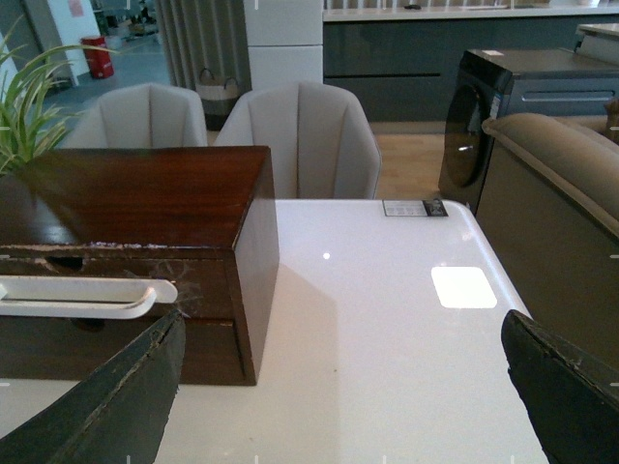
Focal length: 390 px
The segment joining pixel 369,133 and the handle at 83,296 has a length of 896 millimetres.
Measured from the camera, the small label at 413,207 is 851 millimetres away.
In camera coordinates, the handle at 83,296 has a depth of 371 millimetres.
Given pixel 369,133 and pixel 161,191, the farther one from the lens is pixel 369,133.
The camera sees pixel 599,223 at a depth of 1084 millimetres.
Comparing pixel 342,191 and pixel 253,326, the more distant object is pixel 342,191.
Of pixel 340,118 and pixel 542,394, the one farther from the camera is pixel 340,118.
